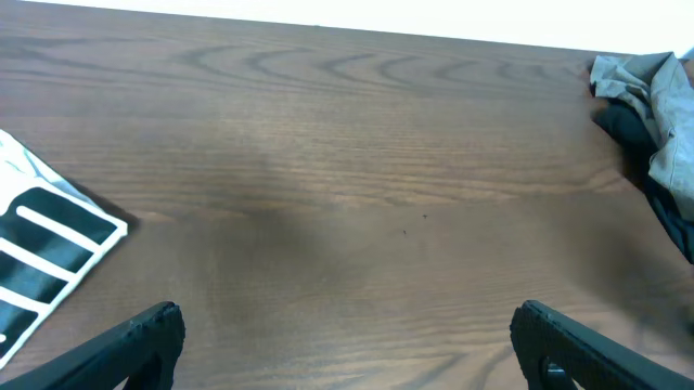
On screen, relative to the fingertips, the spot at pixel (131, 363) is lower.
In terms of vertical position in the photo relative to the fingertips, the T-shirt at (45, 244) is further up.
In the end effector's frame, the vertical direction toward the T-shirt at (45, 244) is down.
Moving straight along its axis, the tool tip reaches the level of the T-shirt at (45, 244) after 16.5 centimetres.
